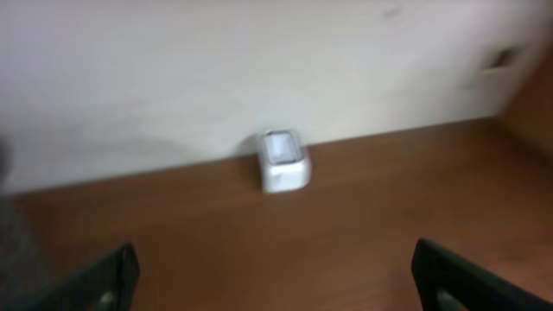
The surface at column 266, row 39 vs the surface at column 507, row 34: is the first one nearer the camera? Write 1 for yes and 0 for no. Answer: 1
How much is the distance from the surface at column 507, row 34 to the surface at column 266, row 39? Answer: 66.3cm.
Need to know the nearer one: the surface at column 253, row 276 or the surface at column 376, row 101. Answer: The surface at column 253, row 276.
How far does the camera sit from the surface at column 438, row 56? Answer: 70.3cm.
